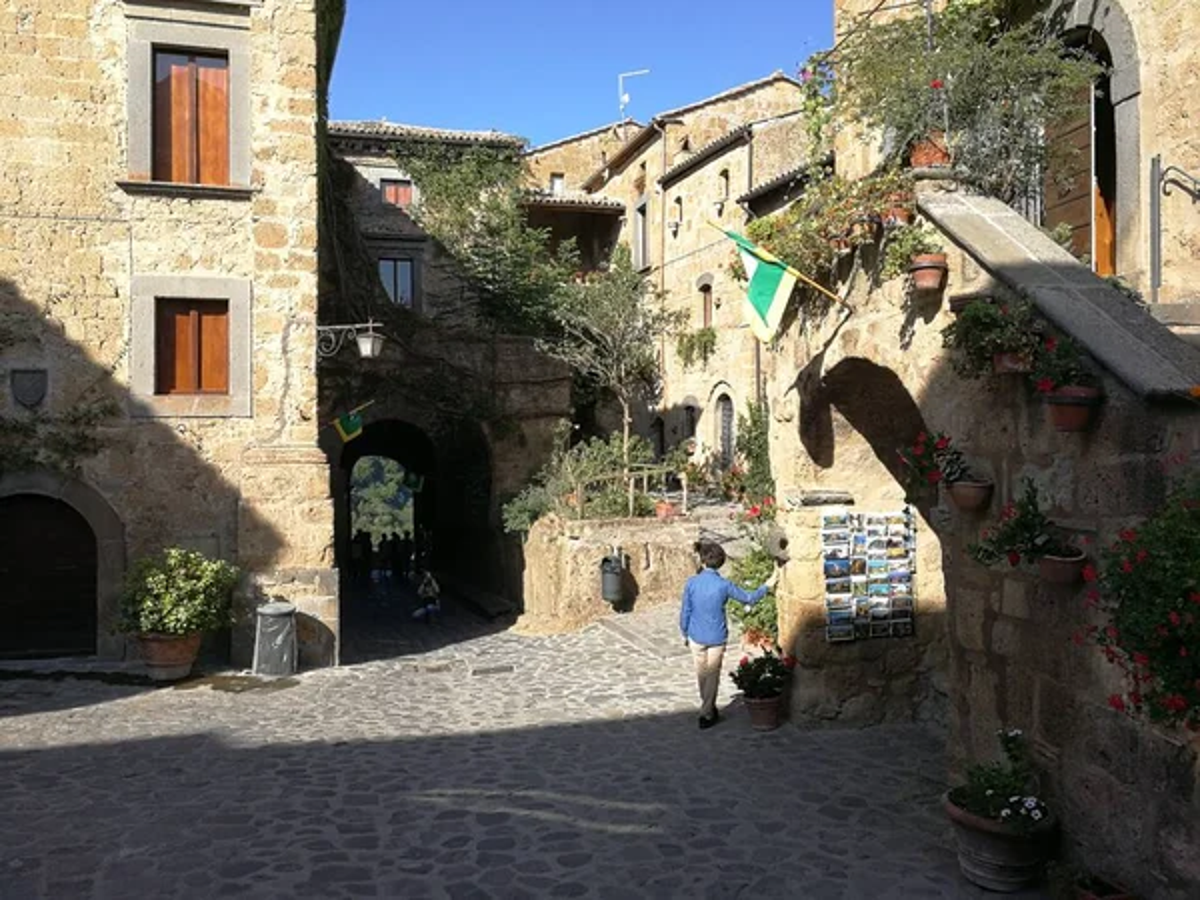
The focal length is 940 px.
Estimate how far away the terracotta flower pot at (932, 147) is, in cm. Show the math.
Opposite edges: (908, 156), (950, 156)
Physical size ≈ 27.1 cm
Apparent size = 950 − 908 = 42 px
Depth = focal length × physical size / apparent size = 940 × 27.1 / 42 = 606.5 cm
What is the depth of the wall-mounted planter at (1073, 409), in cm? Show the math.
Opposite edges: (1045, 398), (1100, 398)
Physical size ≈ 25.7 cm
Apparent size = 1100 − 1045 = 55 px
Depth = focal length × physical size / apparent size = 940 × 25.7 / 55 = 439.2 cm
